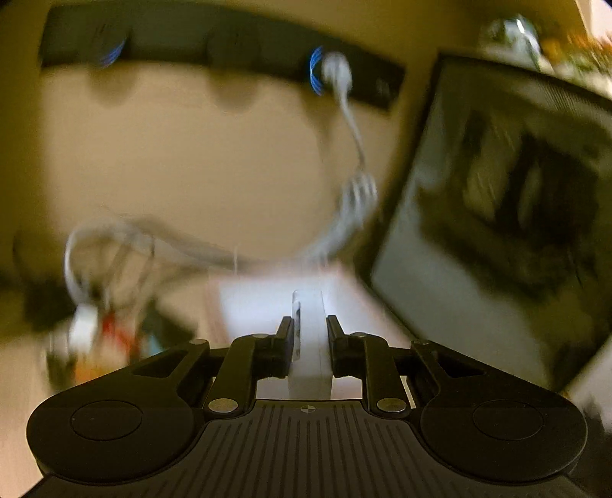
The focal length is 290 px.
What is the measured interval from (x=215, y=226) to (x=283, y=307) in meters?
0.152

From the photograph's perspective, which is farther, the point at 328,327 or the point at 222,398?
the point at 328,327

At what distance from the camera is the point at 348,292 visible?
40.9 cm

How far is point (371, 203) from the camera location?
418 mm

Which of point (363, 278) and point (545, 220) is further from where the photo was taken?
point (363, 278)

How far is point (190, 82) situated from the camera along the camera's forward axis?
0.271 metres

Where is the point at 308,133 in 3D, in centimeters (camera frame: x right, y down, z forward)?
(0.5, -16.7, 37.9)

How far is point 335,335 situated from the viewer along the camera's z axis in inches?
4.45

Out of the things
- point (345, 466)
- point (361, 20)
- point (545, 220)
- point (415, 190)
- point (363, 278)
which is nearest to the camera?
point (345, 466)

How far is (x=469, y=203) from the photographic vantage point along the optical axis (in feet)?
1.059

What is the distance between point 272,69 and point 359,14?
0.153m

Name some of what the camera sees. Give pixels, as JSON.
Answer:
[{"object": "white plug adapter", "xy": [310, 345]}]

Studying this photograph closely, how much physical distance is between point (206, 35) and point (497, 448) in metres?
0.368

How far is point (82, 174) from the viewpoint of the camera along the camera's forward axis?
10.28 inches

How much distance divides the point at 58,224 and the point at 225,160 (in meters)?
0.248

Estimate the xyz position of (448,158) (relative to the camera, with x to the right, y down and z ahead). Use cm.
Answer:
(20.5, -13.4, 35.5)

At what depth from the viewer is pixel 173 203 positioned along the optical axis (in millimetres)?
344

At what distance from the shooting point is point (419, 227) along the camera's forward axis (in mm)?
451
